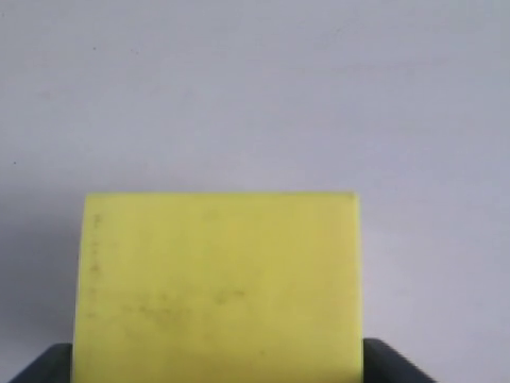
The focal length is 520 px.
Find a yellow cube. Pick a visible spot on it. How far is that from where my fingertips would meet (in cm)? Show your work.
Where the fingertips would meet: pixel (216, 382), depth ≈ 12.0 cm
Yellow cube: pixel (217, 372), depth ≈ 10.0 cm
Ahead = object depth - fingertip depth = 10.0 - 12.0 = -2.0 cm
Right of the fingertips ≈ 0.0 cm
Down from the fingertips ≈ -0.8 cm
Total distance = sqrt(ahead^2 + right^2 + down^2) = sqrt((-2.0)^2 + 0.0^2 + (-0.8)^2) = 2.2 cm
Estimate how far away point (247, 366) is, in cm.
10.0
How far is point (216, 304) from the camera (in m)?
0.10
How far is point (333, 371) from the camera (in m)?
0.10
